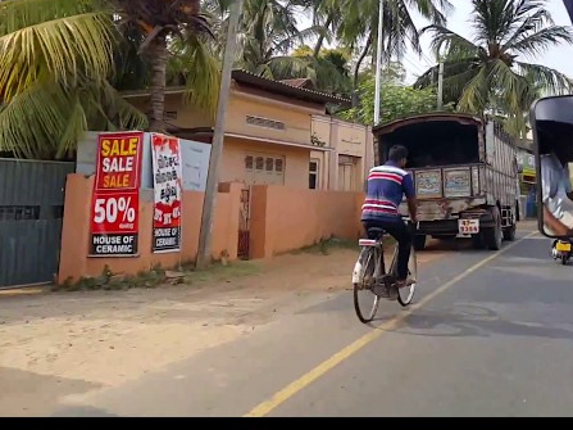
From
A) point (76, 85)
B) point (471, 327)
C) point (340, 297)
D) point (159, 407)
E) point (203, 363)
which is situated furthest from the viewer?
point (76, 85)

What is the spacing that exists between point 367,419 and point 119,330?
394cm

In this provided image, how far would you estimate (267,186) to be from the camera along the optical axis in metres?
15.1

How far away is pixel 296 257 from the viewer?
15.6m

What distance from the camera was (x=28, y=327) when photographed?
7643 millimetres

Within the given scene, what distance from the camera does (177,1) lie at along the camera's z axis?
12093 millimetres

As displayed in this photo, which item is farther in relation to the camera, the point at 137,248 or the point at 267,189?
the point at 267,189

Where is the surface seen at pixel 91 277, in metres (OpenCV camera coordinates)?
(-2.89, 0.93, 10.77)

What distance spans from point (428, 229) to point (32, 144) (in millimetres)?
8889

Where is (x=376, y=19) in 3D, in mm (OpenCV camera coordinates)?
(3155, -6848, 25424)

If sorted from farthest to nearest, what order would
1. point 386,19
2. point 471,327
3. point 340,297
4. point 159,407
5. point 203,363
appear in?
point 386,19, point 340,297, point 471,327, point 203,363, point 159,407

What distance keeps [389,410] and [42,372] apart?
112 inches

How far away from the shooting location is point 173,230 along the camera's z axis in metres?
12.0

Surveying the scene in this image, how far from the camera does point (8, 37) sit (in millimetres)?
10660

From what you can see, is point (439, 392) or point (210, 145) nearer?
point (439, 392)

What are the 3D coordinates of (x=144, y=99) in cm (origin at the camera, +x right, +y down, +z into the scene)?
(-315, -255, 1595)

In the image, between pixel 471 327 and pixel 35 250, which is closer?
pixel 471 327

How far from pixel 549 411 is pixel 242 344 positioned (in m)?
3.02

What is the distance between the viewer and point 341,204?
1951cm

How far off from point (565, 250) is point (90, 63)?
28.8 feet

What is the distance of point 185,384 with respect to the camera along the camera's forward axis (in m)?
5.53

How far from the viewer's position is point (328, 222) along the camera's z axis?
18.6 metres

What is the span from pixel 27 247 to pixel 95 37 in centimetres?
341
